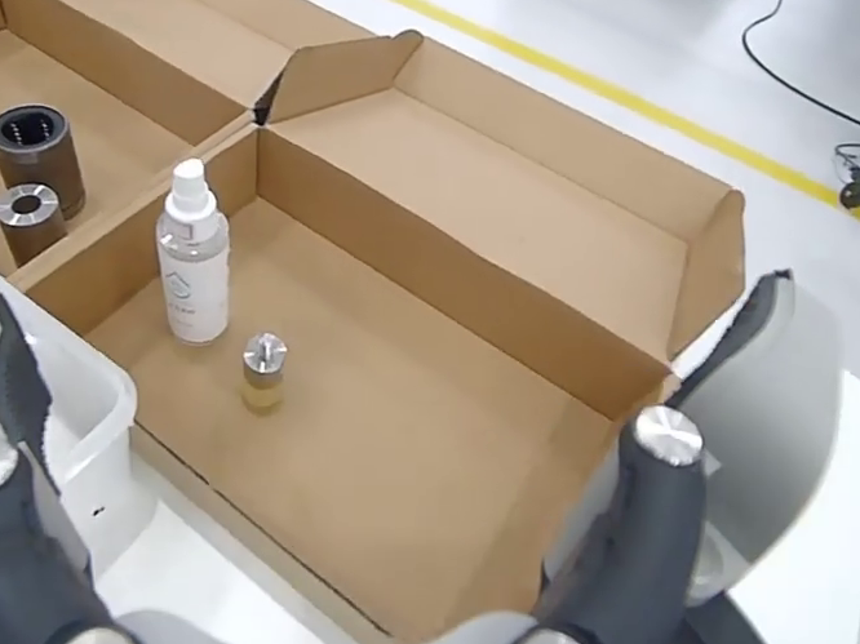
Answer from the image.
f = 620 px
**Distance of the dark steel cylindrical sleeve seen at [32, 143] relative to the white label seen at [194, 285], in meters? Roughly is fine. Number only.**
0.18

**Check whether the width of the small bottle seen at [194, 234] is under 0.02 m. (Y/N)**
N.

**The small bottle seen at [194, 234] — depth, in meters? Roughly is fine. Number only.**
0.33

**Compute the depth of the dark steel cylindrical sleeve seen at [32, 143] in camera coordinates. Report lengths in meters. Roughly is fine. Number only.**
0.43

